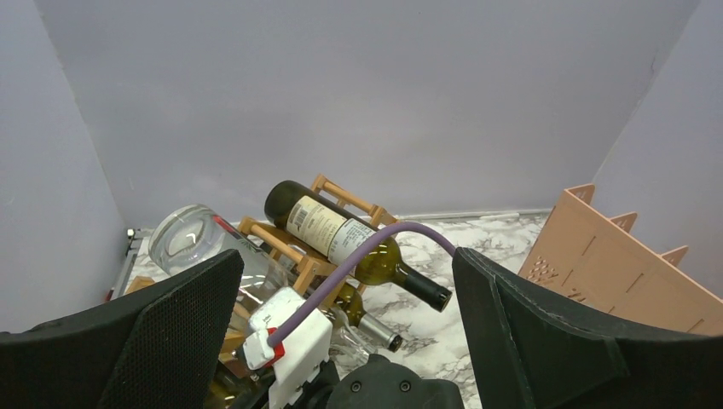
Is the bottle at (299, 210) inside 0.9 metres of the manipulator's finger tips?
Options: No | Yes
Yes
